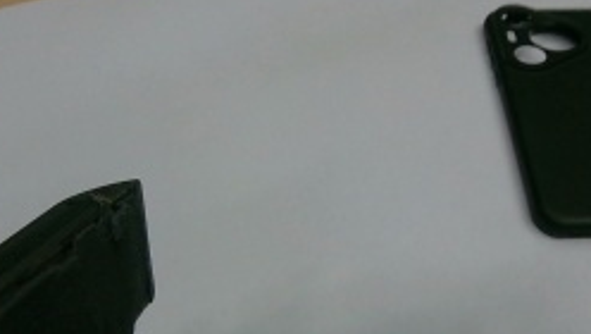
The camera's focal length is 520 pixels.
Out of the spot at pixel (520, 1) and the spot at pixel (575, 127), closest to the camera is the spot at pixel (575, 127).
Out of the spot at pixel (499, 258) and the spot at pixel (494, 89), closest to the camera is the spot at pixel (499, 258).
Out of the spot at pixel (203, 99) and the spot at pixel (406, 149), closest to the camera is the spot at pixel (406, 149).
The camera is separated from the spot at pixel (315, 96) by 28.7 centimetres.
